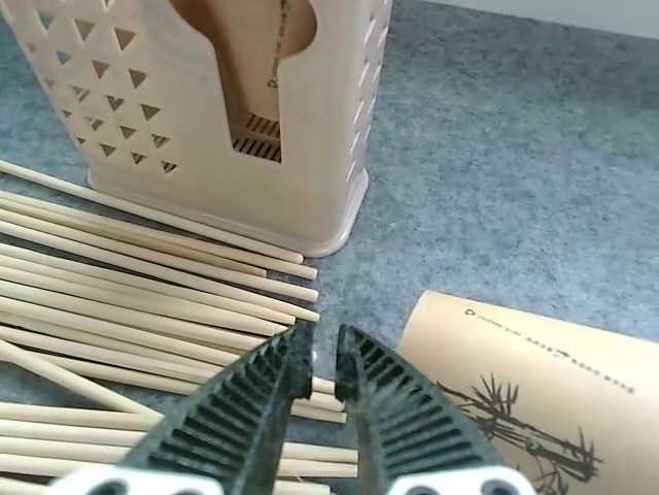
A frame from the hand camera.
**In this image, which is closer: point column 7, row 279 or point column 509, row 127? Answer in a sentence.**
Depth-wise, of point column 7, row 279 and point column 509, row 127, the nearer is point column 7, row 279.

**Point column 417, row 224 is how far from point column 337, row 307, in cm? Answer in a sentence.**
The 3D distance between point column 337, row 307 and point column 417, row 224 comes to 6.7 cm.

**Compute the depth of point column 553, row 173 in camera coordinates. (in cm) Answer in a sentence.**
From the viewpoint of this photo, point column 553, row 173 is 27.6 cm away.

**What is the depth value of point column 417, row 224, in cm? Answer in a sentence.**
The range from the camera to point column 417, row 224 is 24.6 cm.

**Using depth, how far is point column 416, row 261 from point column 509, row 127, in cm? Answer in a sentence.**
Point column 416, row 261 and point column 509, row 127 are 12.9 cm apart.

